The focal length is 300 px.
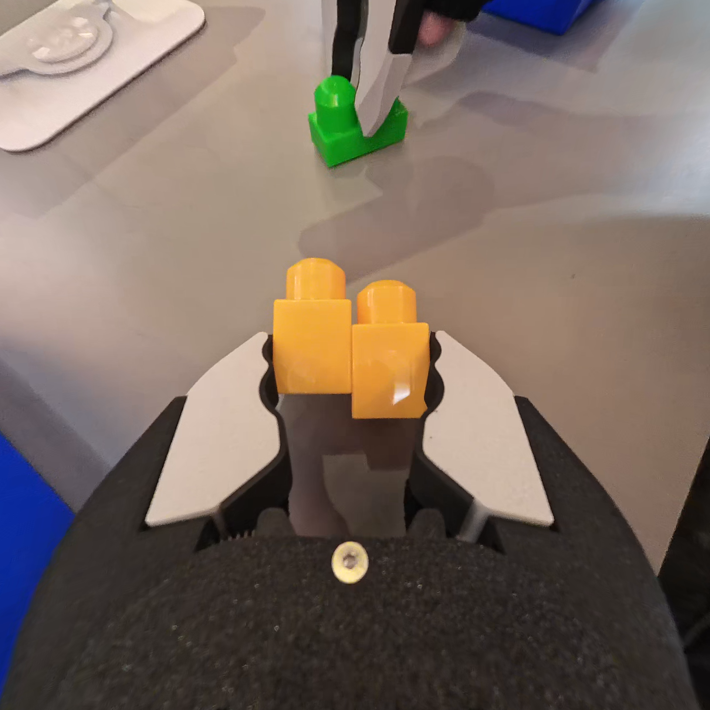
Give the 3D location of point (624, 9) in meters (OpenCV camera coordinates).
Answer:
(0.233, -0.299, 0.258)

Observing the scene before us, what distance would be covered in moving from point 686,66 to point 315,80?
0.955 ft

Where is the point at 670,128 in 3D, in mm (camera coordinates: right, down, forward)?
(225, -161, 212)

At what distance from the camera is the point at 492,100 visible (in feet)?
0.761

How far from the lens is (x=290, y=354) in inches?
4.62

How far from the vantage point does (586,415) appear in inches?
6.06

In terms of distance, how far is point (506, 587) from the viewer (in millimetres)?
46

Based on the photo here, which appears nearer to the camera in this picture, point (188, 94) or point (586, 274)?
point (586, 274)

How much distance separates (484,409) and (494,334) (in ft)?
0.332

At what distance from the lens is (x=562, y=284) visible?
0.585ft

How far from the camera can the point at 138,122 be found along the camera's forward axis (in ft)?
0.817

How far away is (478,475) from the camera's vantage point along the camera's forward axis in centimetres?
6.7

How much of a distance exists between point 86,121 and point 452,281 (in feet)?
1.094

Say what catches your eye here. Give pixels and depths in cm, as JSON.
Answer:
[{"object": "green two-stud block", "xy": [338, 130], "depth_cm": 19.8}, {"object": "blue bin", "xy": [538, 15], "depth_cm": 24.8}, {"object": "grey table", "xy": [154, 269], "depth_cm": 20.0}]

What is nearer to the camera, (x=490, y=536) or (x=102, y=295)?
(x=490, y=536)

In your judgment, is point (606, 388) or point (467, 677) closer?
point (467, 677)

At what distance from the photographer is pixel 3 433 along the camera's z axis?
0.169 m

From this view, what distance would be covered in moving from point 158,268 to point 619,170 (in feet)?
1.048
